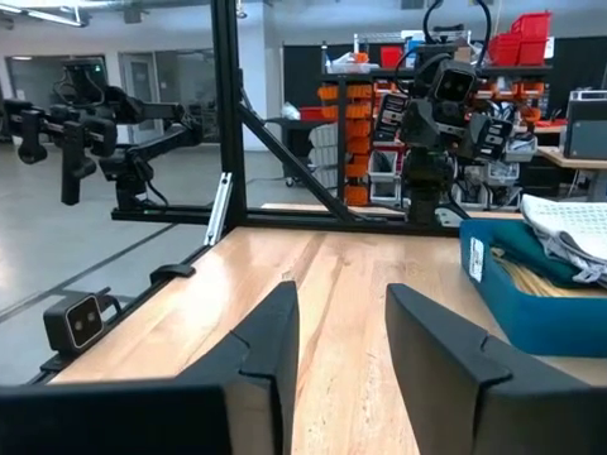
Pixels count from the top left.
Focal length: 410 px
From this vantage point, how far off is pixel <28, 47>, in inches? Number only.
195.2

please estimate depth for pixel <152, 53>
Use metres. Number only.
4.980

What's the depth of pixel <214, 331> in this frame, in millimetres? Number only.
454

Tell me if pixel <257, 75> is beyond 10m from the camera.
no

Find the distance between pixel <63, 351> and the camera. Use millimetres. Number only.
404

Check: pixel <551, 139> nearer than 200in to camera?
yes

